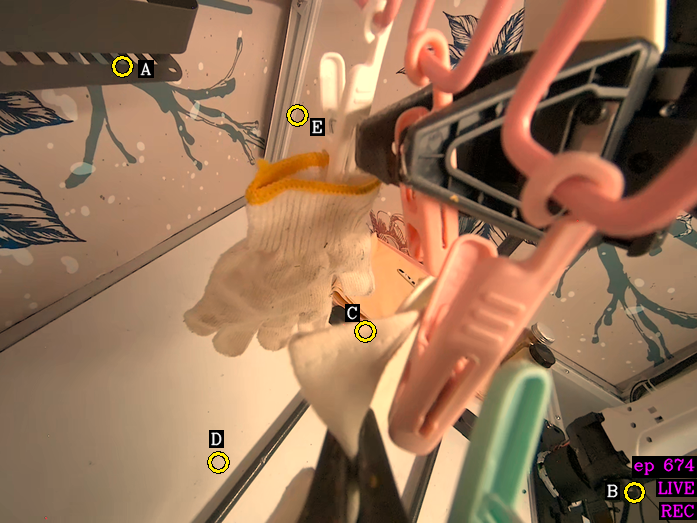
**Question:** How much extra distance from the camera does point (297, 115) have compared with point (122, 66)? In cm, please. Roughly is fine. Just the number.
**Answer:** 47

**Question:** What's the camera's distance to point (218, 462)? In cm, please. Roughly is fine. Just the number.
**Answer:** 35

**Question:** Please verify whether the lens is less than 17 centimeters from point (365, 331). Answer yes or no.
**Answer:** Yes.

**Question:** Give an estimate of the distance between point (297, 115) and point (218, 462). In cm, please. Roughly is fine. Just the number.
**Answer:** 65

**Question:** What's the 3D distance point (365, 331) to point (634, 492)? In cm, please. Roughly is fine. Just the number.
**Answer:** 54

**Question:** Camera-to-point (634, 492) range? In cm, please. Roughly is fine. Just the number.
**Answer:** 38

